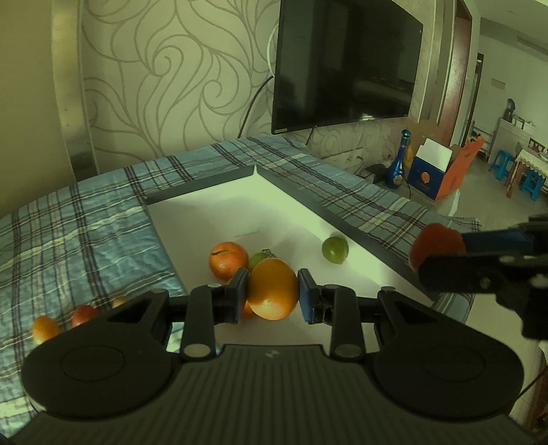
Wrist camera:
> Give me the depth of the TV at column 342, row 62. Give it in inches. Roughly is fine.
about 27 in
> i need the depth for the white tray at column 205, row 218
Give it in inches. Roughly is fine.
about 13 in
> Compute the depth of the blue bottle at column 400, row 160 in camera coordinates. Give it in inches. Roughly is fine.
about 45 in
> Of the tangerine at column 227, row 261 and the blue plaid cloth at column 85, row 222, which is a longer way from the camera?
the blue plaid cloth
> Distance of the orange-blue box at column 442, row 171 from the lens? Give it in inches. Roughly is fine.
about 43 in
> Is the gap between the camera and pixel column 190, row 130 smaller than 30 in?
yep
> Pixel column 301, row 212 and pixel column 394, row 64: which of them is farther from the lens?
pixel column 394, row 64
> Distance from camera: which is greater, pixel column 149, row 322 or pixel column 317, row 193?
pixel column 317, row 193
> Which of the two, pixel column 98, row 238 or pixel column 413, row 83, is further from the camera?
pixel column 413, row 83
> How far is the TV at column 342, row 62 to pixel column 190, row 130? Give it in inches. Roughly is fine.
about 20 in
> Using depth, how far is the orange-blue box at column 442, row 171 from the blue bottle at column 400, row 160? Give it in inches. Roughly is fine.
about 9 in
